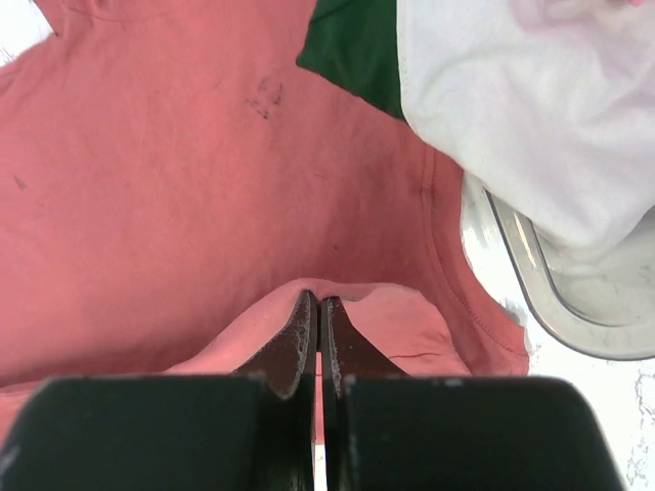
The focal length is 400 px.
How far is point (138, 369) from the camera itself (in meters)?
0.36

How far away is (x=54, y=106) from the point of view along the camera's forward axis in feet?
1.11

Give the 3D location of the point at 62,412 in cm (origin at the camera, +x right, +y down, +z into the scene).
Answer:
(-2.1, 1.4, 3.2)

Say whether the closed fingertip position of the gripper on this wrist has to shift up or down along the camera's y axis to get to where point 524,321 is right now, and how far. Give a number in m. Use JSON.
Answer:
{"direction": "down", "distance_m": 0.031}

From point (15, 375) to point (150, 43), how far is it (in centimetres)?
34.9

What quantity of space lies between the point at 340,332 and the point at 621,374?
25.9 centimetres

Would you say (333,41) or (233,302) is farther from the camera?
(233,302)

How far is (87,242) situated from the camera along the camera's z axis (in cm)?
35.1

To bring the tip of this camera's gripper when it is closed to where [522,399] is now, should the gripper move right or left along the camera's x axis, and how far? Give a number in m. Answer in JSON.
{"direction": "right", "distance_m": 0.018}

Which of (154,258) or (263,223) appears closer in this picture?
(263,223)

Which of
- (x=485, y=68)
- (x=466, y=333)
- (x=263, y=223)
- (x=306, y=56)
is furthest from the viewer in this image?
(x=263, y=223)

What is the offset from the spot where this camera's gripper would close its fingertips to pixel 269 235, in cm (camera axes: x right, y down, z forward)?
(-4.1, -2.9, 16.0)

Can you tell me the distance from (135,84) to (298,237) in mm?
180

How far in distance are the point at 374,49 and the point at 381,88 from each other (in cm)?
1.7

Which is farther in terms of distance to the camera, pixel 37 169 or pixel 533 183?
pixel 37 169

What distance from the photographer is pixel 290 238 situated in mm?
305

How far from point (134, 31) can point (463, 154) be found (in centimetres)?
28.1

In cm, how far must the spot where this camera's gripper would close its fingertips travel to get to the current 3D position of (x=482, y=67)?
11.9

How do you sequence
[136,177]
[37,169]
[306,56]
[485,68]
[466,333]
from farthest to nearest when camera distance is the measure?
[37,169] > [136,177] > [466,333] > [306,56] > [485,68]

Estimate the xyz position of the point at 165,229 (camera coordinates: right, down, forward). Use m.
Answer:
(-0.133, -0.014, 0.330)

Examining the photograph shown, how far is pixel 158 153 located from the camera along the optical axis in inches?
12.63

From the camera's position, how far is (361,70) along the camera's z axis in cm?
18.0

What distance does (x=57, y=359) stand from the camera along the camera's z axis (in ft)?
1.25

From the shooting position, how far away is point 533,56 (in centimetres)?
17.3

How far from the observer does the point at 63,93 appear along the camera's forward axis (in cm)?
33.4

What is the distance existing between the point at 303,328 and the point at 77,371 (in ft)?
1.21

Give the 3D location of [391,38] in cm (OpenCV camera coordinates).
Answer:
(2.8, -8.9, 16.9)
